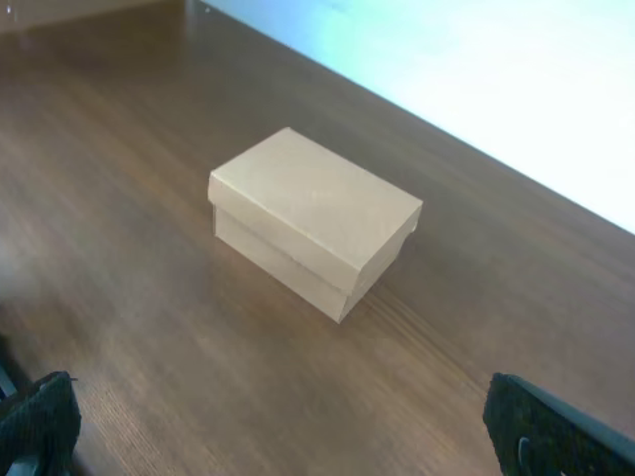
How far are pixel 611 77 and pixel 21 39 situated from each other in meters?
1.023

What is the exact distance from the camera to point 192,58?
0.855 m

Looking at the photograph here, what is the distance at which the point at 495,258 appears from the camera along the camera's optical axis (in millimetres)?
596

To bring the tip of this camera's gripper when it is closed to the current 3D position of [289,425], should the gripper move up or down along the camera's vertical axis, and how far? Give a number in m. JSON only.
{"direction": "down", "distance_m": 0.139}

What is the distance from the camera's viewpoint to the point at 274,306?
48.1 cm

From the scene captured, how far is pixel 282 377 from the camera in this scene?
1.399ft

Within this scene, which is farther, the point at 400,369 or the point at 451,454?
the point at 400,369

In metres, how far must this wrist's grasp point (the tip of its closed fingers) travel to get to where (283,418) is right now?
0.334

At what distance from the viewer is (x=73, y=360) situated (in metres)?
0.398

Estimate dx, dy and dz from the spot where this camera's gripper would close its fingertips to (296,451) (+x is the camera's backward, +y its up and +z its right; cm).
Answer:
(-28.7, -15.6, -1.1)

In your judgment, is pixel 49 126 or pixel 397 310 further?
pixel 49 126

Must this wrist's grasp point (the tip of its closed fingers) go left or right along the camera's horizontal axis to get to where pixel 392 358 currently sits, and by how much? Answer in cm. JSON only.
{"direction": "right", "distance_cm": 8.6}

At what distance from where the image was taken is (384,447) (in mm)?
397

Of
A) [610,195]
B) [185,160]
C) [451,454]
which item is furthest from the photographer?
[610,195]

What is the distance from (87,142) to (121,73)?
0.222 meters

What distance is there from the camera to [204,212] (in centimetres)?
56.3

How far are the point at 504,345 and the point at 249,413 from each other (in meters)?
0.296

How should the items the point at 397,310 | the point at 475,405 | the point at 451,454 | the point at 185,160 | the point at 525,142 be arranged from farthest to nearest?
1. the point at 525,142
2. the point at 185,160
3. the point at 397,310
4. the point at 475,405
5. the point at 451,454

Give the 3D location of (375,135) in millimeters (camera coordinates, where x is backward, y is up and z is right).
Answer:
(-760, 179, 99)

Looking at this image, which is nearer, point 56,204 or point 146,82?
point 56,204

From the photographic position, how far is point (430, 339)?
48.8 cm

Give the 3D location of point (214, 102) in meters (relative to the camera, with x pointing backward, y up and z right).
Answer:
(-0.754, 0.242, -0.184)

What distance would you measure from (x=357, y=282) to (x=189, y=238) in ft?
0.752

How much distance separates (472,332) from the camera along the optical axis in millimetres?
505

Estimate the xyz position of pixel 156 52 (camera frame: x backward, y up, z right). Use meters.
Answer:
(-0.850, 0.380, -0.329)

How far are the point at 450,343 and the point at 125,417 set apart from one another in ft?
1.128

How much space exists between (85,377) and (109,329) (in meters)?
0.053
